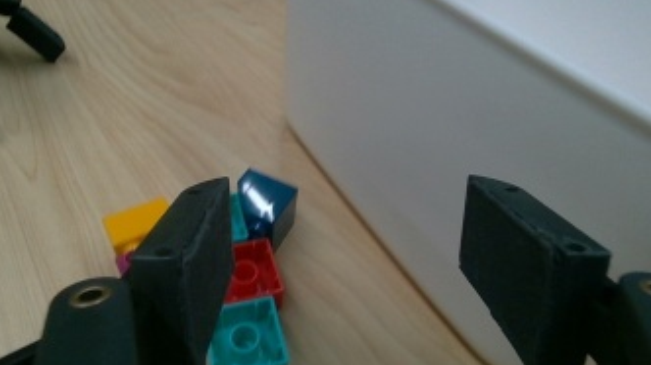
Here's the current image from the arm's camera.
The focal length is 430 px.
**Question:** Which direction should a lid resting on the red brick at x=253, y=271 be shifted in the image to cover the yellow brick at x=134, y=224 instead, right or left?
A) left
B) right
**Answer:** A

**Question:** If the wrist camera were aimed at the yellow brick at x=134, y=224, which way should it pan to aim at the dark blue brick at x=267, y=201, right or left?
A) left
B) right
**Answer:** B

